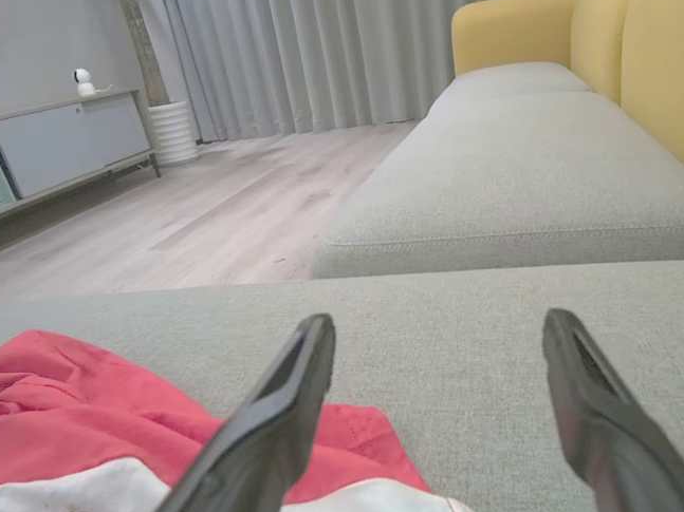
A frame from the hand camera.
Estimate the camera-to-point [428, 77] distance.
Around 3.65 metres
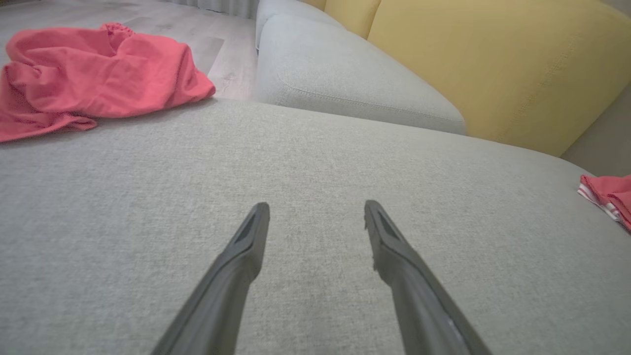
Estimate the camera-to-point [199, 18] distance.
Around 2.36 metres
